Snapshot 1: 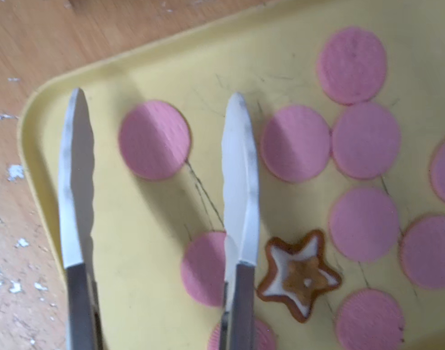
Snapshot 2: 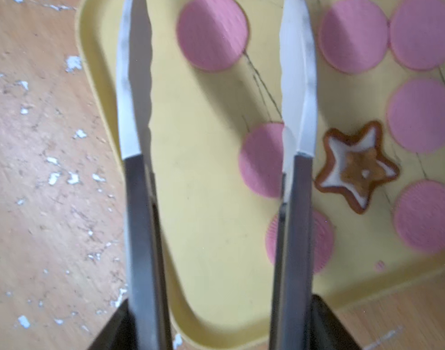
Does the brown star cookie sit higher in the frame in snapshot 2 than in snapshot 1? yes
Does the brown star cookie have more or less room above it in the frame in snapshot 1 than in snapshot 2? more
